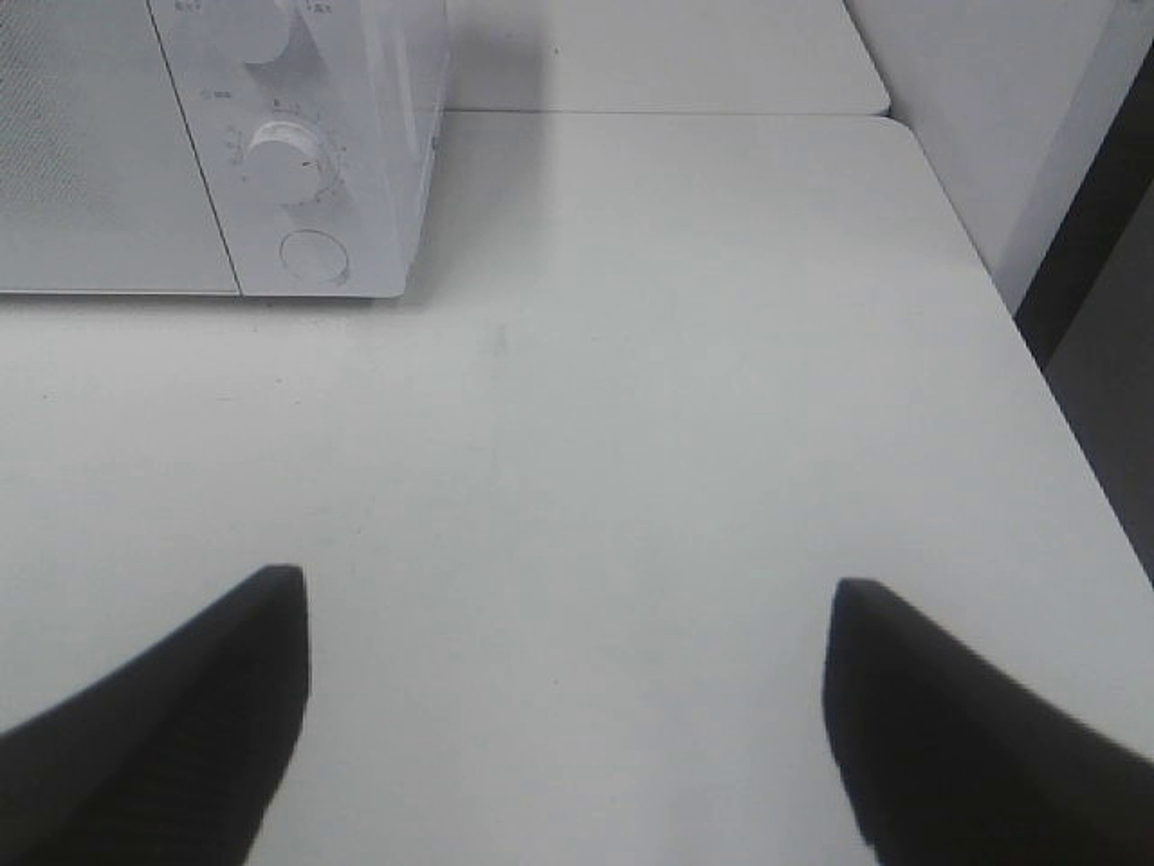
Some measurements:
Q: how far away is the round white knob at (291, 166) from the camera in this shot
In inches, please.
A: 17.0 in
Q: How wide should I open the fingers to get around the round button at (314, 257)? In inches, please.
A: 1.4 in
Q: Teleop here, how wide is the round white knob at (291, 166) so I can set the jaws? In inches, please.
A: 1.5 in
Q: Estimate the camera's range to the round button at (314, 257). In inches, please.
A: 19.2 in
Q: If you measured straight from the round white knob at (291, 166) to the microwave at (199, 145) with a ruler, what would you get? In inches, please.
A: 1.9 in
